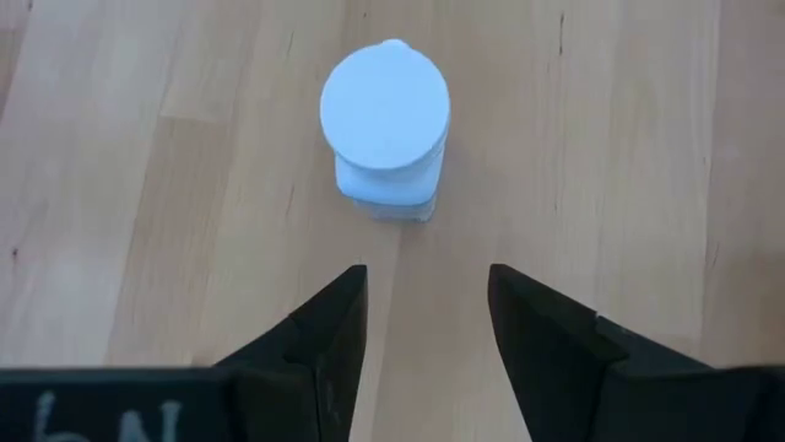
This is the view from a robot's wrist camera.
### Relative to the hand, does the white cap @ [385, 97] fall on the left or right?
left

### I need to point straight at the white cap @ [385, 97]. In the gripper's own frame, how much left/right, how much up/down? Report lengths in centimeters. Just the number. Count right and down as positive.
-1.2, -4.8

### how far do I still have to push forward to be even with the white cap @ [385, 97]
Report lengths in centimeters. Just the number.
2.5

